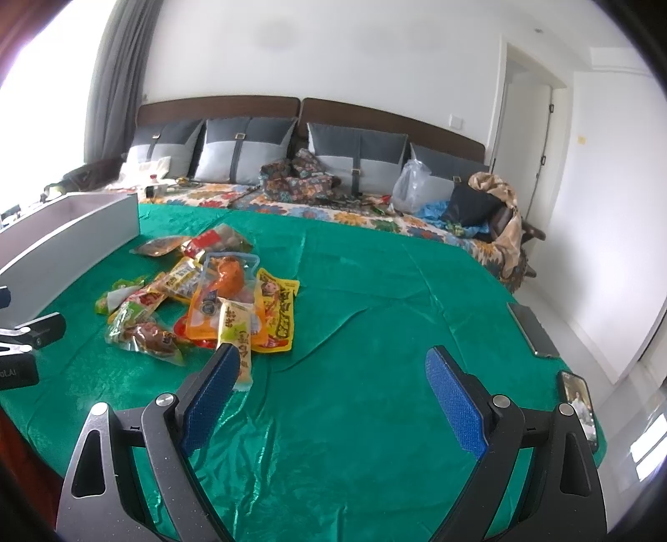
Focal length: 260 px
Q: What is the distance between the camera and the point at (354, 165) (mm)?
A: 1312 mm
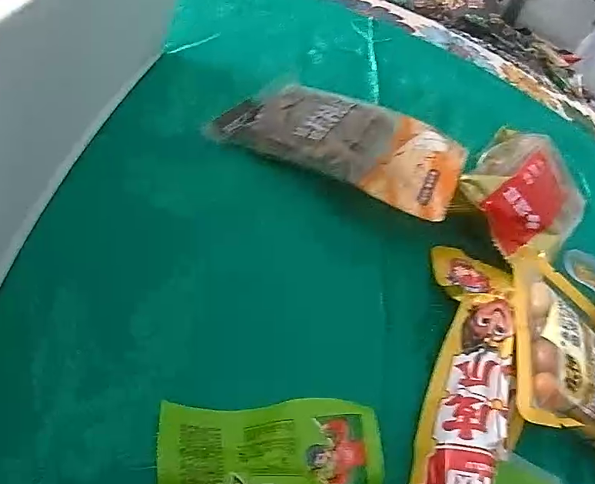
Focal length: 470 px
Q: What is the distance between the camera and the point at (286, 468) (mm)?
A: 135 mm
